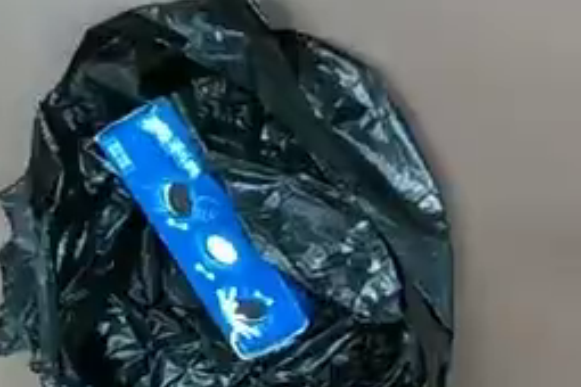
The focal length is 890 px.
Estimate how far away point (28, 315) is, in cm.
63.5
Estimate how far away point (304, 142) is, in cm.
52.6
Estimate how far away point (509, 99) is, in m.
0.606
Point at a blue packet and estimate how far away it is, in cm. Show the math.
Location: (156, 153)
Edges: (128, 115), (284, 347)
Apparent size = √((284 - 128)² + (347 - 115)²) = 280 px
Physical size ≈ 18.0 cm
Depth = focal length × physical size / apparent size = 890 × 18.0 / 280 = 57.2 cm
